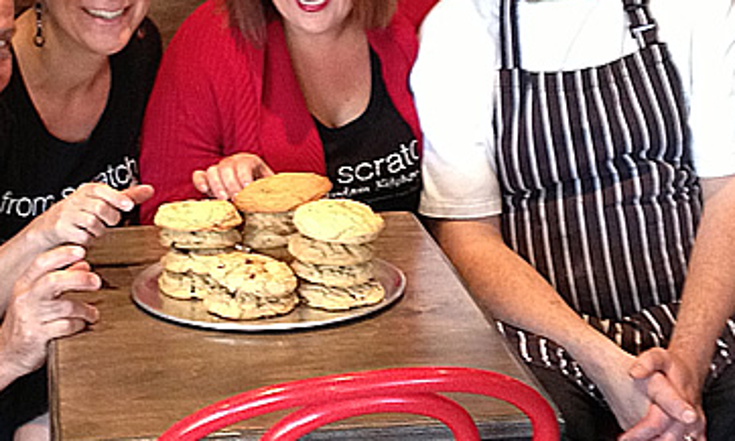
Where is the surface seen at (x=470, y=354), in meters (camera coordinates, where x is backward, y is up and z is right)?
(-1.88, -0.18, 0.14)

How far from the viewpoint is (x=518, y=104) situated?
2.69 meters

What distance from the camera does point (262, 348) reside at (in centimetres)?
188

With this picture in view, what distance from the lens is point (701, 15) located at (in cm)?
267

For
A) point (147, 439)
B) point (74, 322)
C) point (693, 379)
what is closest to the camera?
point (147, 439)

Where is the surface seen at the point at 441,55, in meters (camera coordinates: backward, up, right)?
(-2.71, 0.32, 0.14)

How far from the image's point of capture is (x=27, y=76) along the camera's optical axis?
2596 millimetres

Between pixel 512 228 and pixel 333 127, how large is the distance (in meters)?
0.41

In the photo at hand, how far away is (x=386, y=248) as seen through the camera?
234 cm

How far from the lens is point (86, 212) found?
2128 millimetres

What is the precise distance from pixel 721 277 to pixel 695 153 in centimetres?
27

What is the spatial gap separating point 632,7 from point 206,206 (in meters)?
1.01

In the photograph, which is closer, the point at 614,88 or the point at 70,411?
the point at 70,411

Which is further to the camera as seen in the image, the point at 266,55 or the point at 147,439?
the point at 266,55

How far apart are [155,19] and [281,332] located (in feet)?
4.97

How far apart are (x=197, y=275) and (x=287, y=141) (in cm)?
73

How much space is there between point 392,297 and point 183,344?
1.09 feet

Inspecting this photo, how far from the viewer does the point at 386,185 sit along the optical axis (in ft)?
9.21

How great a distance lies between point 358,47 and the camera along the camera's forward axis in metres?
2.84

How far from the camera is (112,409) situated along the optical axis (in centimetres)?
171

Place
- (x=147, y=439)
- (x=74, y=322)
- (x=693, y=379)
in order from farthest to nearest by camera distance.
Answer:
(x=693, y=379) > (x=74, y=322) > (x=147, y=439)

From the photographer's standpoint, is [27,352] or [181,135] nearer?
[27,352]

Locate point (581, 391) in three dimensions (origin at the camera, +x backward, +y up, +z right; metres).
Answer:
(-2.49, -0.30, 0.38)
